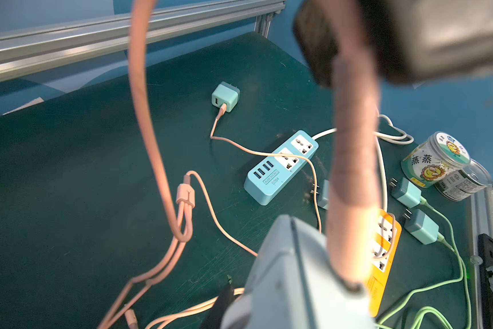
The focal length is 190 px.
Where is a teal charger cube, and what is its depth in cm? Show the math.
Pixel: (225, 98)
Edges: (220, 107), (231, 84)
Size in the image = √((231 - 220)² + (107 - 84)²) = 25 px
Actual size ≈ 4.6 cm
Depth = focal length · actual size / size in the image = 190 · 4.6 / 25 = 35.0 cm
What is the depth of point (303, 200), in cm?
32.1
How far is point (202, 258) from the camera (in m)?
0.238
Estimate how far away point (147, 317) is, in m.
0.197
